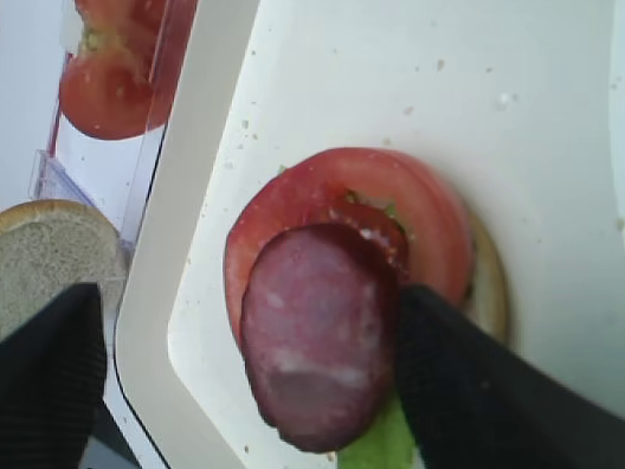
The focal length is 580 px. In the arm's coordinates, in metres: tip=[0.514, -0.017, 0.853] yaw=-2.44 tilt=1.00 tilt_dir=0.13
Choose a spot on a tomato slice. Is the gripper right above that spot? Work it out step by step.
Tomato slice: at (391, 210)
Spot straight below the gripper: (360, 314)
Error right in the image ≈ -0.006 m, after correcting for the viewing angle (in raw pixels, the point is right of the landing spot)
Error up in the image ≈ 0.026 m
Image right, in the arm's axes = (cos(yaw), sin(yaw)) = (cos(-2.44), sin(-2.44)) = (-0.764, -0.645)
Image up, in the arm's axes = (-sin(yaw), cos(yaw)) = (0.645, -0.764)
Move = error right · image right + error up · image up = -0.006 · (-0.764, -0.645) + 0.026 · (0.645, -0.764) = (0.021, -0.016) m
New position = tip + move = (0.514, -0.017) + (0.021, -0.016) = (0.535, -0.033) m
Distance to move = √(0.021² + (-0.016)²) = 0.026 m
Lined up (within 0.02 m)? 0.026 ≥ 0.02, so no
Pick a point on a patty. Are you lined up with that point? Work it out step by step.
Patty: at (320, 334)
Spot straight below the gripper: (360, 314)
Error right in the image ≈ -0.012 m
Error up in the image ≈ -0.006 m
Image right, in the arm's axes = (cos(yaw), sin(yaw)) = (cos(-2.44), sin(-2.44)) = (-0.764, -0.645)
Image up, in the arm's axes = (-sin(yaw), cos(yaw)) = (0.645, -0.764)
Move = error right · image right + error up · image up = -0.012 · (-0.764, -0.645) + (-0.006) · (0.645, -0.764) = (0.005, 0.012) m
New position = tip + move = (0.514, -0.017) + (0.005, 0.012) = (0.519, -0.005) m
Distance to move = √(0.005² + 0.012²) = 0.013 m
Lined up (within 0.02 m)? 0.013 < 0.02, so yes
